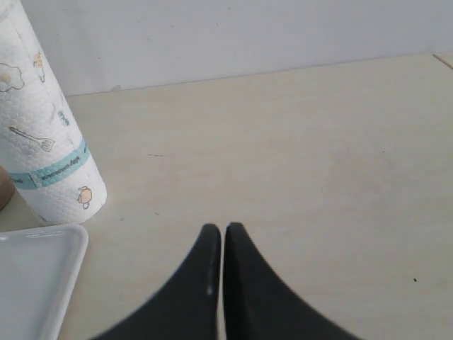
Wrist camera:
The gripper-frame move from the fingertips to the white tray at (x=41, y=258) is 186mm to the left, 155mm down and 203mm forward.
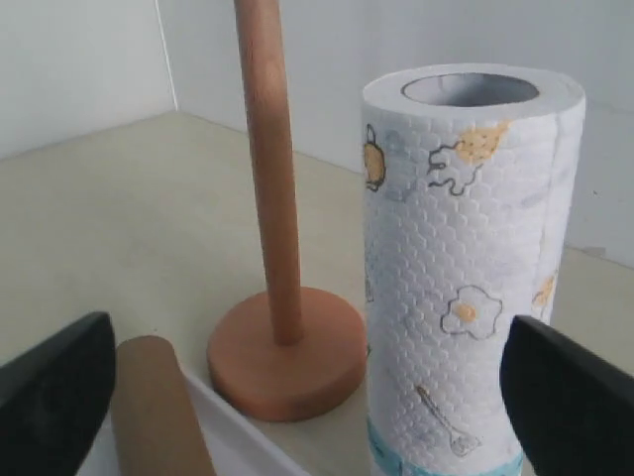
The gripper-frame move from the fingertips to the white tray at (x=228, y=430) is 59mm to the left, 192mm down and 174mm forward.
